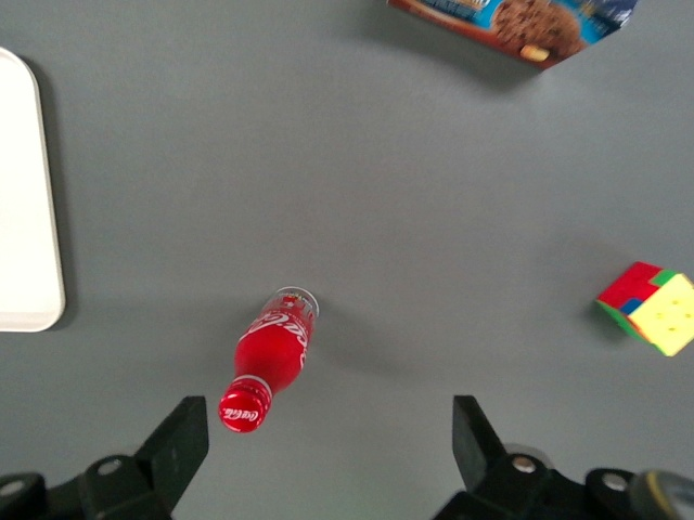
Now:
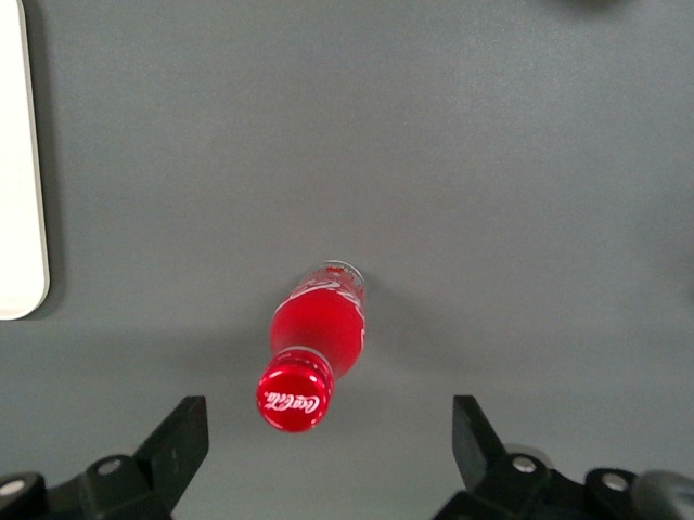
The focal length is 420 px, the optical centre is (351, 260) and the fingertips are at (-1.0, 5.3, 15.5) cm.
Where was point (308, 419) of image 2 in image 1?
[252, 424]
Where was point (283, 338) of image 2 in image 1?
[240, 364]
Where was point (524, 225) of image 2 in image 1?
[446, 259]
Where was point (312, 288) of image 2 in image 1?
[265, 324]
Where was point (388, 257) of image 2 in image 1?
[336, 284]
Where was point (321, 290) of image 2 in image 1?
[271, 326]
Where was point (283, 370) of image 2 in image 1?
[235, 394]
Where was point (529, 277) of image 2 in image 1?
[450, 299]
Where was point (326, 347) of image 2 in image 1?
[269, 373]
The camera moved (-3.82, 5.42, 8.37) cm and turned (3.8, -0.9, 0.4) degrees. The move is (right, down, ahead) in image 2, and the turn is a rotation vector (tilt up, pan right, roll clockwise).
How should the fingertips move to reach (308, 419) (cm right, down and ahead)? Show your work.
Match in image 1: (252, 424)
Lens distortion: small
Corrected for the turn = (252, 424) rotated by (-3.8, 0.9, -0.4) degrees = (257, 457)
Parallax in x = 257 - 308 = -51 px
Pixels from centre = 257 - 351 = -94 px
Depth = (focal length * move right - pixels from centre * move ahead) / parallax = (420 * (-3.82) - (-94) * 8.37) / (-51) = (-1604.4 - (-786.78)) / (-51) = -817.62 / (-51) = 16.0 cm
Right of the camera = (x - centre x) * depth / focal length = (308 - 351) * 16.0 / 420 = -1.6 cm
Down from the camera = (y - centre y) * depth / focal length = (419 - 260) * 16.0 / 420 = 6.1 cm
From the fingertips = (right, down, depth) - fingertips = (-1.6, 6.1, 16.0) - (-1.0, 5.3, 15.5) = (-0.6, 0.8, 0.5) cm
Is that point where the fingertips would close? yes
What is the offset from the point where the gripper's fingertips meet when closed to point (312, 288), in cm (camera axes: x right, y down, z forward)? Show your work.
Match in image 1: (265, 324)
Lens distortion: small
Corrected for the turn = (265, 324) rotated by (-3.8, 0.9, -0.4) degrees = (271, 353)
Parallax in y = 353 - 288 = 65 px
Pixels from centre = 353 - 260 = 93 px
Depth = (focal length * move down - pixels from centre * move ahead) / parallax = (420 * 5.42 - 93 * 8.37) / 65 = (2276.4 - 778.41) / 65 = 1497.99 / 65 = 23.0 cm
Right of the camera = (x - centre x) * depth / focal length = (312 - 351) * 23.0 / 420 = -2.1 cm
Down from the camera = (y - centre y) * depth / focal length = (288 - 260) * 23.0 / 420 = 1.5 cm
From the fingertips = (right, down, depth) - fingertips = (-2.1, 1.5, 23.0) - (-1.0, 5.3, 15.5) = (-1.1, -3.8, 7.5) cm
Is that point where the fingertips would close? no
